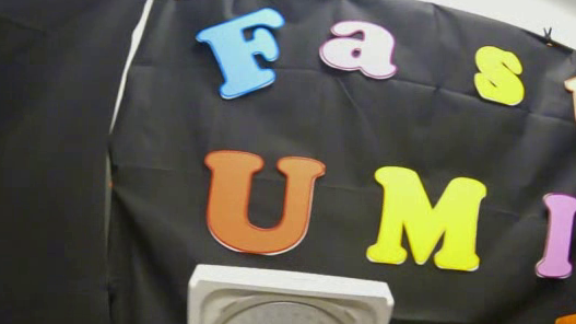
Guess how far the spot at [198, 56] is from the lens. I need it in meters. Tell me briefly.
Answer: The camera is 0.990 m from the spot at [198, 56].
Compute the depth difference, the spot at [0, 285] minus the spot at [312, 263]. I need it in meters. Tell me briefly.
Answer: Approximately -0.331 m.
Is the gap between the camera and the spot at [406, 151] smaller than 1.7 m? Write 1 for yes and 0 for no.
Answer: 1
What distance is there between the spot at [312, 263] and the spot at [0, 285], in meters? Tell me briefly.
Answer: The distance is about 0.752 m.
